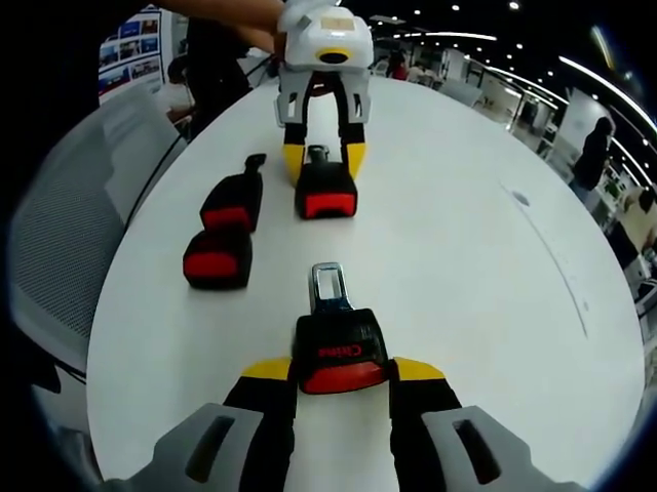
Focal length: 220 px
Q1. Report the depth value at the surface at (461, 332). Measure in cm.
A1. 14.8 cm

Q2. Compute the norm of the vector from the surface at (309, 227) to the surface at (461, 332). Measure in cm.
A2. 16.5 cm

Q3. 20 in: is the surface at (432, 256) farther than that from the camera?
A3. no

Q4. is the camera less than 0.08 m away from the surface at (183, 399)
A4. no

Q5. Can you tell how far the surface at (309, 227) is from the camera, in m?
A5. 0.203 m

